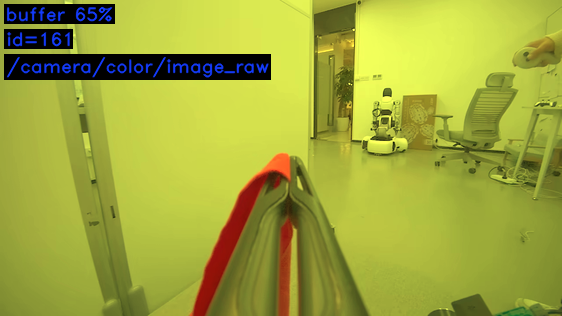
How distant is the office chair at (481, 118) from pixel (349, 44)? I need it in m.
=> Roughly 2.85 meters
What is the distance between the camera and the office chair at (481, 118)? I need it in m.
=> Roughly 2.29 meters
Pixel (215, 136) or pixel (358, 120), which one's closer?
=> Pixel (215, 136)
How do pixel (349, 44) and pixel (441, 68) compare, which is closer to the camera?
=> Pixel (441, 68)
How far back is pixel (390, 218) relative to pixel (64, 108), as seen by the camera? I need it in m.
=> Roughly 1.05 meters
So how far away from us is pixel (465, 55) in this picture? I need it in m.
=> Roughly 3.11 meters
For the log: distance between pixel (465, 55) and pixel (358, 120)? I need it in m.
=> Roughly 1.88 meters
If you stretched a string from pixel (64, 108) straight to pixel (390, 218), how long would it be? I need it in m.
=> Roughly 1.73 meters
